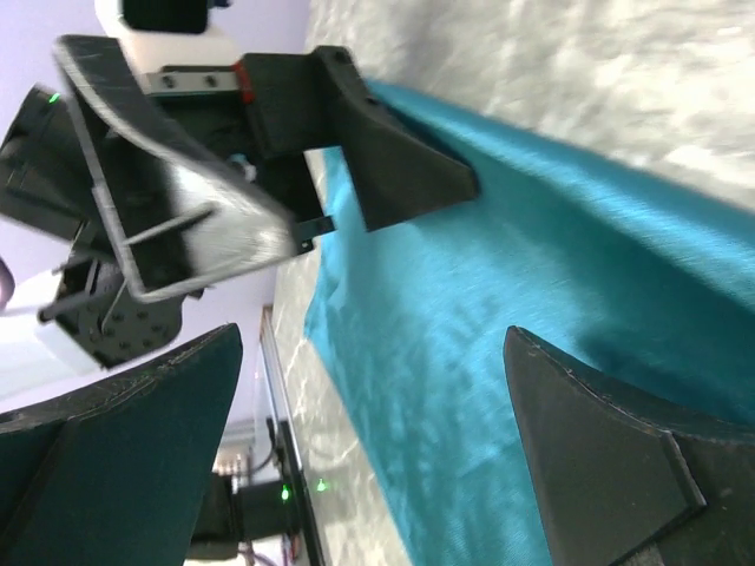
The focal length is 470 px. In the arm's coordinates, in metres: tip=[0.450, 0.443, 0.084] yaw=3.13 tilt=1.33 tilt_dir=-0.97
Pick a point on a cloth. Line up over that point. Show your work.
Cloth: at (583, 250)
Going straight down, the gripper lands at: (528, 332)
Error right in the image: about 0.029 m
Error up in the image: about 0.027 m
Image right, in the arm's axes = (cos(yaw), sin(yaw)) = (cos(3.13), sin(3.13)) = (-1.000, 0.012)
Image up, in the arm's axes = (-sin(yaw), cos(yaw)) = (-0.012, -1.000)
Move = error right * image right + error up * image up = 0.029 * (-1.000, 0.012) + 0.027 * (-0.012, -1.000) = (-0.029, -0.027) m
Goal = tip + move = (0.450, 0.443) + (-0.029, -0.027) = (0.421, 0.416) m
Distance to move = sqrt((-0.029)^2 + (-0.027)^2) = 0.040 m
Lined up before moving (within 0.02 m)? 0.040 >= 0.02, so no
